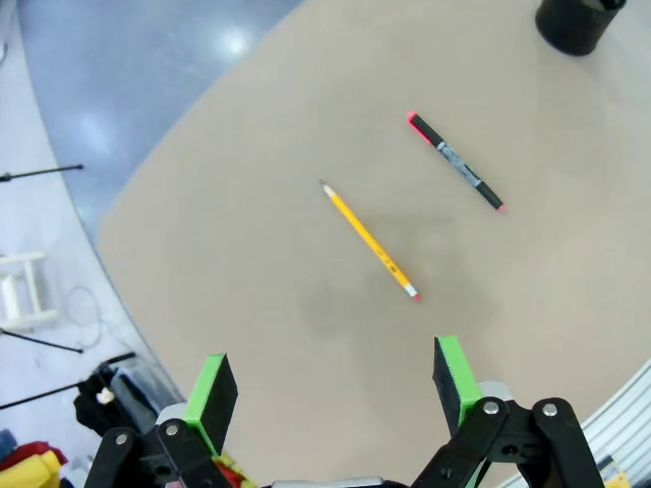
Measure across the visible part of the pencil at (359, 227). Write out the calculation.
Real span ≈ 16.0 cm
Endpoints: (320, 180), (418, 299)
Apparent span = √((418 − 320)² + (299 − 180)²) = 154 px
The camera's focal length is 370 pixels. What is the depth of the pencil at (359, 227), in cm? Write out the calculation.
Distance from the camera = focal length × real span / apparent span = 370 × 16.0 / 154 = 38.4 cm
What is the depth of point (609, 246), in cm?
30.4
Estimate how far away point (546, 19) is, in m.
0.290
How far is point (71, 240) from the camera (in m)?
1.755
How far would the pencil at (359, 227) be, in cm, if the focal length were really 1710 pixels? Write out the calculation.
Distance from the camera = focal length × real span / apparent span = 1710 × 16.0 / 154 = 177.7 cm
